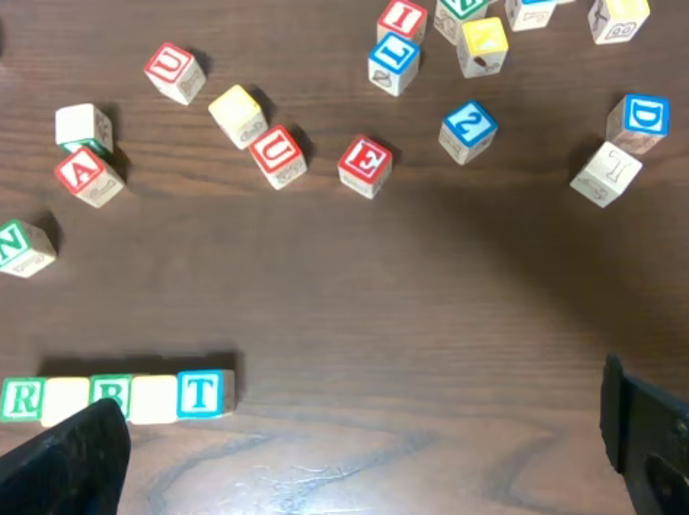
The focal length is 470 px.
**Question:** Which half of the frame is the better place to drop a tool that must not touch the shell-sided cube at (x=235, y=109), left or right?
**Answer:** Right

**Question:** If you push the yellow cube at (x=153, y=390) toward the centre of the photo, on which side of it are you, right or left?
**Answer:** Left

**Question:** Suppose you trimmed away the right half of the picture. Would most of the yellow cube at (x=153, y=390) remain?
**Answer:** Yes

